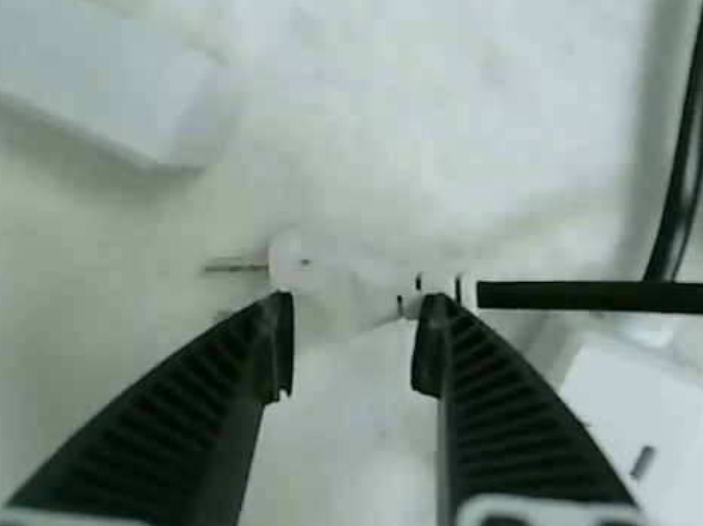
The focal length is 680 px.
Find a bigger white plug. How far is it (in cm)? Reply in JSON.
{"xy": [120, 81], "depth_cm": 12.6}
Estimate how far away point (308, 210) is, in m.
0.146
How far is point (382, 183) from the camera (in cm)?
14.2
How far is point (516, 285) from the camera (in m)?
0.135
